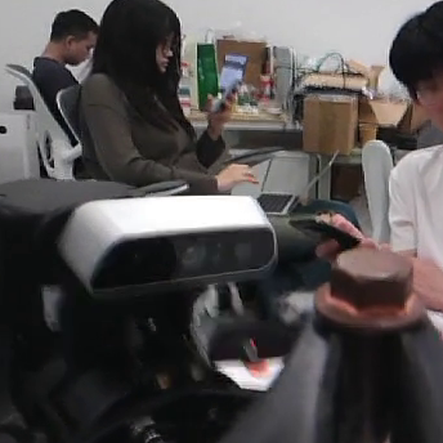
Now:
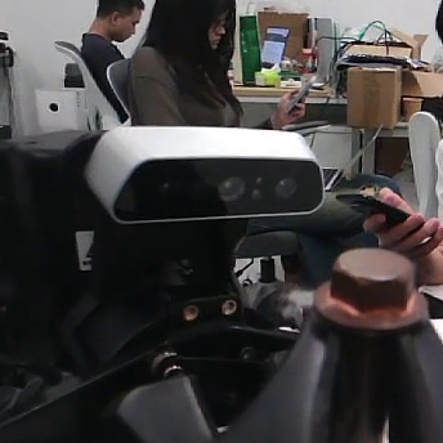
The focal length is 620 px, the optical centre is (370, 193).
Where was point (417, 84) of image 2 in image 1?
[373, 113]
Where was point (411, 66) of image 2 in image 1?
[367, 96]
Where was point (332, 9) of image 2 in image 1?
[291, 39]
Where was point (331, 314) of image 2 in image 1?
on the gripper
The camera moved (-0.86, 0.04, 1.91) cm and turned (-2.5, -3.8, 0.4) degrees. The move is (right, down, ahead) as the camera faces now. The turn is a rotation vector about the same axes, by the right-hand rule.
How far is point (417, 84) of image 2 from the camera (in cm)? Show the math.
In image 1: (373, 113)
Lens distortion: small
Corrected for the turn = (373, 113) rotated by (2.5, 3.8, -0.4) degrees = (414, 85)
Disparity in x = 414 - 417 = -3 px, too small to triangulate
Depth by eye: about 209.9 cm
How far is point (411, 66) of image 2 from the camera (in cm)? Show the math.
In image 1: (367, 96)
Lens distortion: small
Corrected for the turn = (367, 96) rotated by (2.5, 3.8, -0.4) degrees = (408, 68)
Disparity in x = 408 - 411 = -3 px, too small to triangulate
Depth by eye: about 214.4 cm
